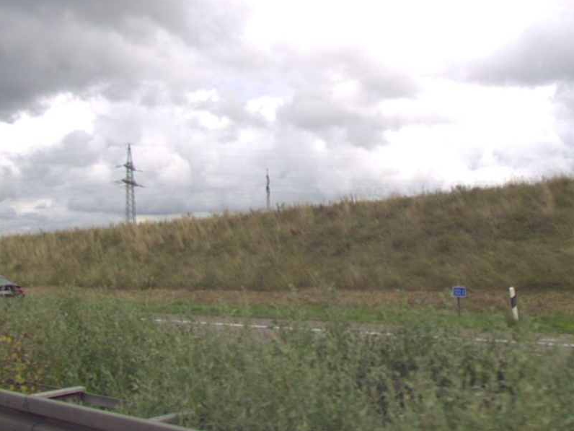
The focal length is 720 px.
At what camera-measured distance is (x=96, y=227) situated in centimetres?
5323

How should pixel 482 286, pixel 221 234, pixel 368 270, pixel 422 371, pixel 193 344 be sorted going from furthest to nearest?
pixel 221 234 → pixel 368 270 → pixel 482 286 → pixel 422 371 → pixel 193 344

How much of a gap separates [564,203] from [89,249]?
105ft

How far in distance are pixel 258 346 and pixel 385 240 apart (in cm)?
2465

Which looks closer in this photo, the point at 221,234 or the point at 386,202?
the point at 386,202

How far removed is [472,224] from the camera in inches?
1102

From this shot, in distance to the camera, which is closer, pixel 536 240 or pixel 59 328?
pixel 59 328

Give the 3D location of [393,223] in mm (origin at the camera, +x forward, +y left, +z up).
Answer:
(31733, -4728, -364)

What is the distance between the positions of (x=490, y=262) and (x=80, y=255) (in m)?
31.0

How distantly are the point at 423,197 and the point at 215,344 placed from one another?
92.2ft

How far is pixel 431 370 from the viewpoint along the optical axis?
389 inches

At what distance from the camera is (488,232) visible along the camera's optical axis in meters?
27.1

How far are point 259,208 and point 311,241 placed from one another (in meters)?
8.18

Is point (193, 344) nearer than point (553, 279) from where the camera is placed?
Yes

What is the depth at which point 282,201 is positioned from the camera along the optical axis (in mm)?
38779

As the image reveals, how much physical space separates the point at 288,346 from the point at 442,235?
23616 millimetres

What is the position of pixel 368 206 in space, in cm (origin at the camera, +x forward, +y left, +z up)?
(3464, -397, 37)

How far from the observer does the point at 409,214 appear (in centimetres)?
3163

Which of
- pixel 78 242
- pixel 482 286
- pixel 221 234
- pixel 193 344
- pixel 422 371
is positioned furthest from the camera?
pixel 78 242

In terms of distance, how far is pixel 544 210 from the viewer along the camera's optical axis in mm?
26501

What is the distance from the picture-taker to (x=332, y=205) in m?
38.3

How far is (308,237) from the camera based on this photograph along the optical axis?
34.2m

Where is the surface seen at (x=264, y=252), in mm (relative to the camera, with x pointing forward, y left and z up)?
(35018, 1073, -1777)
